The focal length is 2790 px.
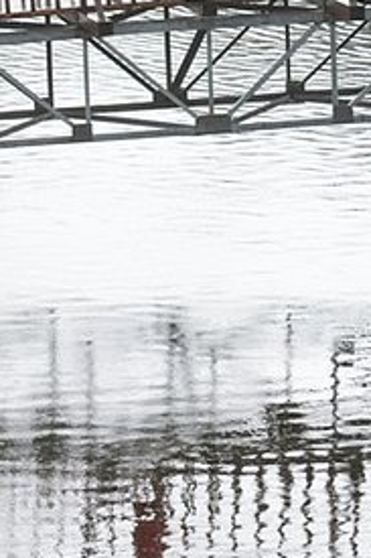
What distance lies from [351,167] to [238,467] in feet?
56.0

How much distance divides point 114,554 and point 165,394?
5913 mm

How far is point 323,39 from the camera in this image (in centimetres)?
5692

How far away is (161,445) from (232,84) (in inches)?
764

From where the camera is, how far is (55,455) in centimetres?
3681

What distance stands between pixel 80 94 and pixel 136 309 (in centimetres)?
1336

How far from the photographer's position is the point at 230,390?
129ft

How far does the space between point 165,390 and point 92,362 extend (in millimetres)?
1611

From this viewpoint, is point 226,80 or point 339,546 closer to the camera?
point 339,546

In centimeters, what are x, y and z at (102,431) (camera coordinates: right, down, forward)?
(-113, 206, 3793)

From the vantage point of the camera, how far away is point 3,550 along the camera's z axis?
110ft

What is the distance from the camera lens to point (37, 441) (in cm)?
3746

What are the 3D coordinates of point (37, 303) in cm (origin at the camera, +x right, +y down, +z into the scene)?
(-234, 38, 4413)

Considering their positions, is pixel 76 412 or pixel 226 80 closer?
pixel 76 412

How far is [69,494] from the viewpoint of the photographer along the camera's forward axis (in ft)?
116

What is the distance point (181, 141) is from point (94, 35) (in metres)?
17.8

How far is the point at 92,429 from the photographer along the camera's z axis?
37931 millimetres

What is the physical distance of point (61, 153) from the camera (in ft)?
177

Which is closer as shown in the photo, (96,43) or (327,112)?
(96,43)

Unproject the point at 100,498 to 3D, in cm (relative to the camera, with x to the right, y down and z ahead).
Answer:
(-107, 276, 3528)

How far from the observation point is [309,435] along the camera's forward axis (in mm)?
37754
